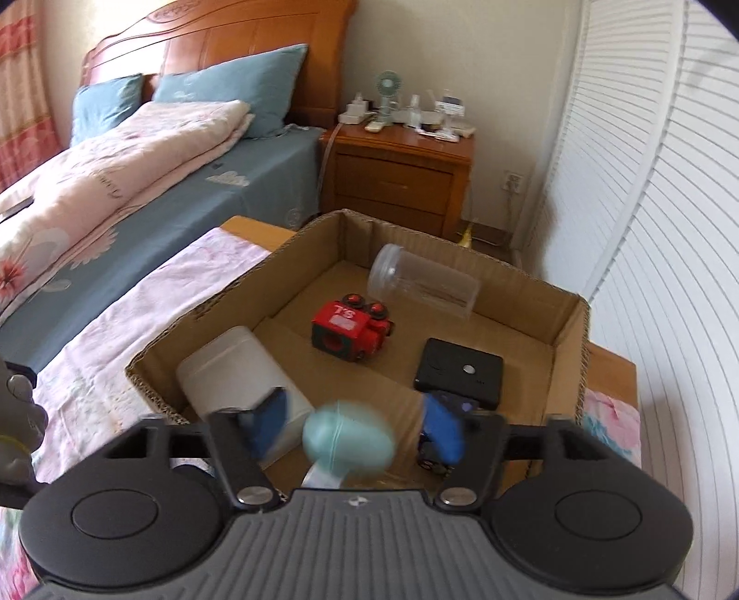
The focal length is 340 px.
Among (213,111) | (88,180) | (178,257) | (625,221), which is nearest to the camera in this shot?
(178,257)

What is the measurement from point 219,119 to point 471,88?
35.83 inches

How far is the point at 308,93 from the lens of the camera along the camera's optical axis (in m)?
1.053

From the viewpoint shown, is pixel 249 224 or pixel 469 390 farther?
pixel 249 224

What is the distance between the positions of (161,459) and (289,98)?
1236 mm

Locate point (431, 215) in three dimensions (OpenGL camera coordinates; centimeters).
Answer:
(23.8, 32.4, -106.3)

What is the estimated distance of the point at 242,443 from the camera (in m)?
0.079

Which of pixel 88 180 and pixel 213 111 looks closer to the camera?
pixel 88 180

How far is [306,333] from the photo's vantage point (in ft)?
0.947

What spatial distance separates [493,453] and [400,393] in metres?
0.177

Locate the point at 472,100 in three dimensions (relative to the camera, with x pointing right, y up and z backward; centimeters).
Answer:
(44.3, 82.7, -108.0)

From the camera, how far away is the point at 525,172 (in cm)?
120.4

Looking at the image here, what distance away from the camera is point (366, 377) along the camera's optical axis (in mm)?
257

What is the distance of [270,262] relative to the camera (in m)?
0.270

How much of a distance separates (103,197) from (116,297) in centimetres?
29.6

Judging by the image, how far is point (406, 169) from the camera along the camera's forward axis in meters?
0.973

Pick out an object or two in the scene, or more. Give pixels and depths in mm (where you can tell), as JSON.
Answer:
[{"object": "wooden nightstand", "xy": [396, 170], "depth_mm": 987}, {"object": "clear jar", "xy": [423, 286]}, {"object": "white container", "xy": [240, 369], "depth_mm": 208}, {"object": "red toy", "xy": [353, 334], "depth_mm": 247}, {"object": "bed", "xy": [138, 184], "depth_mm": 656}, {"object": "box", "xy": [568, 323], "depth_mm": 264}]

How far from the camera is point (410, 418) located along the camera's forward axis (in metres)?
0.232
